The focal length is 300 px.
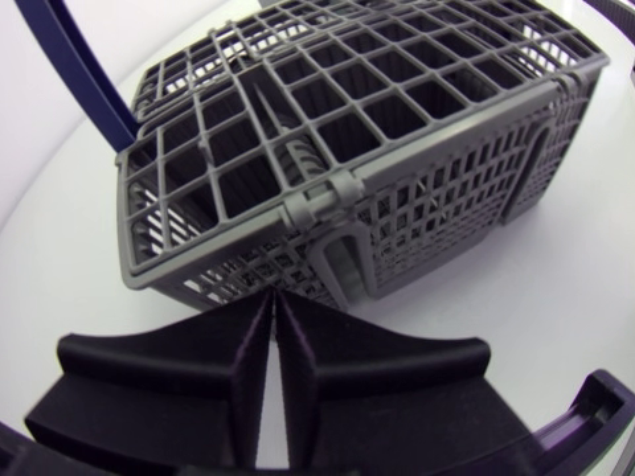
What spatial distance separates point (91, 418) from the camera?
29 mm

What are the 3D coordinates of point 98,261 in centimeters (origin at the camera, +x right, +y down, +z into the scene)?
(-21.6, 2.8, 24.1)

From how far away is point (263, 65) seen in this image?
0.378 ft

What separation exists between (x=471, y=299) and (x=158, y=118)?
0.634 ft

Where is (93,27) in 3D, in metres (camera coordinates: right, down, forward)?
(-0.438, -0.427, 0.362)

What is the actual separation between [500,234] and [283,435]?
7.11 inches

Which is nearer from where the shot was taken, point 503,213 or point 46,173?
point 503,213

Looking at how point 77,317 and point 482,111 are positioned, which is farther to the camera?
point 77,317

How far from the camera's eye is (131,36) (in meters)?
0.445

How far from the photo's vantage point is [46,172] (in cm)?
38.6

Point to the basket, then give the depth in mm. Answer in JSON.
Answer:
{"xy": [365, 173], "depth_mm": 78}

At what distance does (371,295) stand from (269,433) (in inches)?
3.94

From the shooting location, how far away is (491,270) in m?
0.164

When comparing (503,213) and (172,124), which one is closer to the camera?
(172,124)

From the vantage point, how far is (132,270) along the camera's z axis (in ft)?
0.267

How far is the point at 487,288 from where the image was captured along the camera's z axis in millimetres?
160

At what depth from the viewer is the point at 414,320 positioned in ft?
0.535
